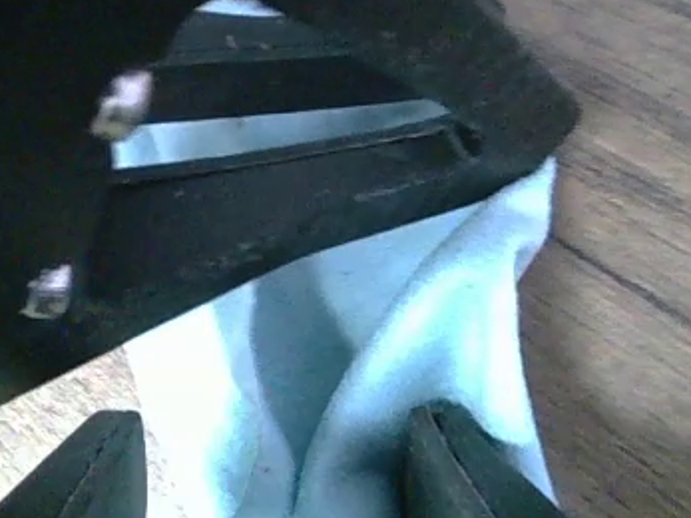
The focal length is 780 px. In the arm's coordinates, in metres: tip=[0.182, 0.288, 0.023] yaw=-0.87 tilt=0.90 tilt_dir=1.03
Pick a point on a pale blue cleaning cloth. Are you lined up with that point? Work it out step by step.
Pale blue cleaning cloth: at (279, 391)
Where the gripper would land if lowered vertically: (274, 457)
Offset right in the image: about -0.004 m
Offset up in the image: about 0.010 m
Image right, in the arm's axes = (cos(yaw), sin(yaw)) = (cos(-0.87), sin(-0.87)) = (0.645, -0.764)
Image up, in the arm's axes = (-sin(yaw), cos(yaw)) = (0.764, 0.645)
Move = offset right * image right + offset up * image up = -0.004 * (0.645, -0.764) + 0.010 * (0.764, 0.645) = (0.005, 0.010) m
New position = tip + move = (0.182, 0.288) + (0.005, 0.010) = (0.187, 0.298) m
Length of the move = sqrt(0.005^2 + 0.010^2) = 0.011 m
Lined up (within 0.02 m)? 0.011 < 0.02, so yes
